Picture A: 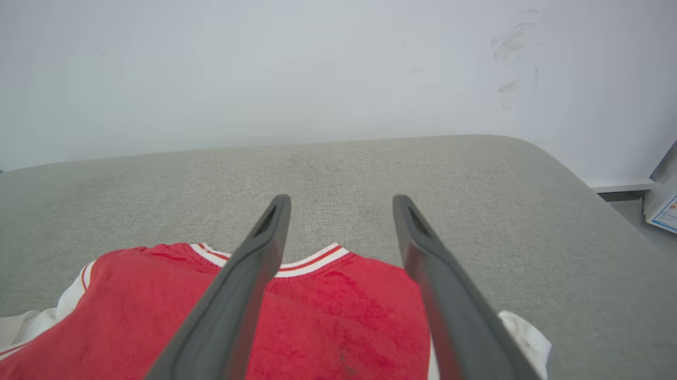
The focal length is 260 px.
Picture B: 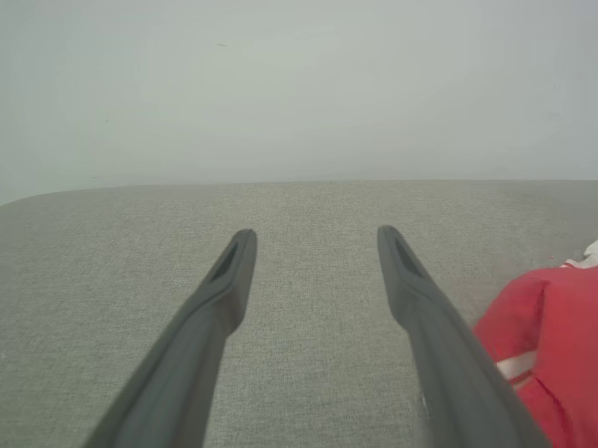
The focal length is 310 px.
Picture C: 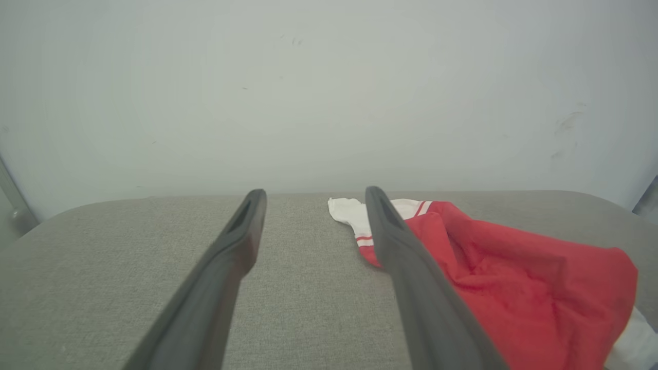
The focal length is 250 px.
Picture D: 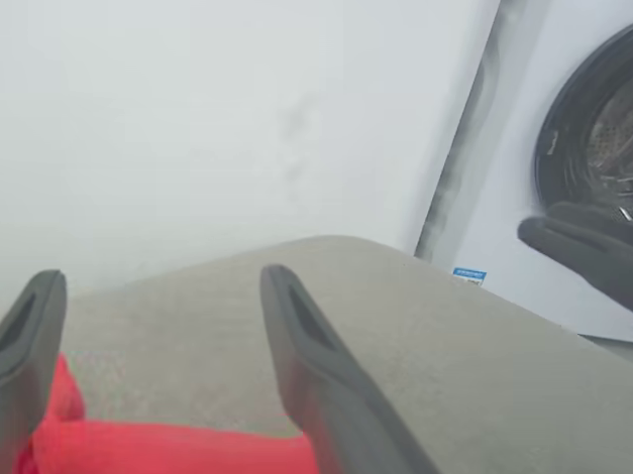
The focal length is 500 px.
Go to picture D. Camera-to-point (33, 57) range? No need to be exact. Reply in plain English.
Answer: The z-distance from the camera to point (33, 57) is 44cm.
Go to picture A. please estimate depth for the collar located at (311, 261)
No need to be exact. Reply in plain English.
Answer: Looking through the camera, the collar located at (311, 261) is about 24cm away.
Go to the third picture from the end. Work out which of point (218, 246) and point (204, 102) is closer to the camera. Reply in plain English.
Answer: Of point (218, 246) and point (204, 102), the camera is closer to point (218, 246).
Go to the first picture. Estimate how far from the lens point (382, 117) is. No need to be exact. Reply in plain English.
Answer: The z-distance from the camera to point (382, 117) is 60cm.
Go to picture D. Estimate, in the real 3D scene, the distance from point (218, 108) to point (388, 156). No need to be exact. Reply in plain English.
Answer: Measured in 3D, the distance from point (218, 108) to point (388, 156) is 42cm.
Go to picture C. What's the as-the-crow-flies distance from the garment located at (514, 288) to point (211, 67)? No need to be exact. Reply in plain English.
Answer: Measured point to point, the garment located at (514, 288) and point (211, 67) are 58cm apart.
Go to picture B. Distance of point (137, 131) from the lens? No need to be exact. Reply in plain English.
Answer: The distance from the camera to point (137, 131) is 57cm.
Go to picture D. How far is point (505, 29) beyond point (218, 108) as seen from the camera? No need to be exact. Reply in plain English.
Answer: Taking point (218, 108) as the reference, point (505, 29) is farther away by 26cm.
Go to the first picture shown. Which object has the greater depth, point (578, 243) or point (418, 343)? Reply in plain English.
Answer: Measured from the camera, the farther of point (578, 243) and point (418, 343) is point (578, 243).
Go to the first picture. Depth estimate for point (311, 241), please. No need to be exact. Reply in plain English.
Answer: Relative to the camera, point (311, 241) sits at a depth of 26cm.
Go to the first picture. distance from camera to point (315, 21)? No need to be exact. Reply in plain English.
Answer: Point (315, 21) is at a depth of 49cm.
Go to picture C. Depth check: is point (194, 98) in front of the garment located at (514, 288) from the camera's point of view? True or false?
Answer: false
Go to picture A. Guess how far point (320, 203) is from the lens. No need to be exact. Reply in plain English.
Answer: From where the picture was taken, point (320, 203) is about 31cm away.
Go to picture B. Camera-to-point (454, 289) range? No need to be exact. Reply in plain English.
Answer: The depth at point (454, 289) is 26cm.
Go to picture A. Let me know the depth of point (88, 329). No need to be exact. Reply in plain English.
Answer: Point (88, 329) is at a depth of 17cm.
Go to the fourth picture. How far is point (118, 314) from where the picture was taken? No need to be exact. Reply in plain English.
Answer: Point (118, 314) has a depth from the camera of 38cm.
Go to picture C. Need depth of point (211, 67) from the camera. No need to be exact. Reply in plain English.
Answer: Point (211, 67) is at a depth of 50cm.
